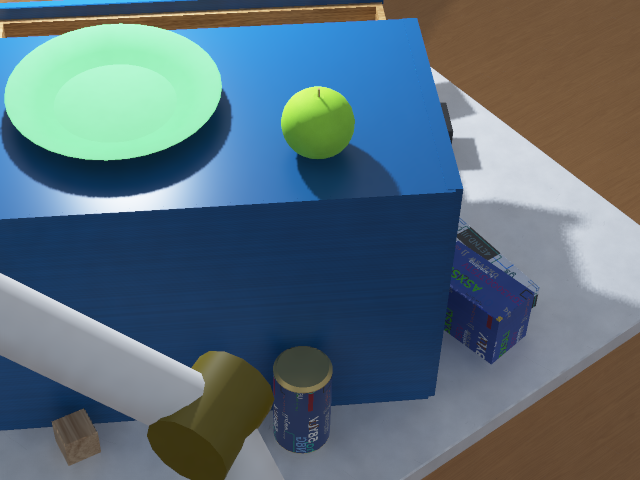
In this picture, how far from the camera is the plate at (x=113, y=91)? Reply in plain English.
The distance between the camera and the plate at (x=113, y=91) comes out to 1.40m.
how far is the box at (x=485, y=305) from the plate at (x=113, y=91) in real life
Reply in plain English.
The vector from the plate at (x=113, y=91) to the box at (x=485, y=305) has a length of 0.51m.
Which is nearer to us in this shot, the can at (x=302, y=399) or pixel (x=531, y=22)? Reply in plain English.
Of the can at (x=302, y=399) and pixel (x=531, y=22), the shallower in depth is the can at (x=302, y=399).
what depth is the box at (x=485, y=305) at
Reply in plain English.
The box at (x=485, y=305) lies at roughly 1.54m from the camera.
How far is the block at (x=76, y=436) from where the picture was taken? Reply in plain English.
Looking through the camera, the block at (x=76, y=436) is about 1.45m away.
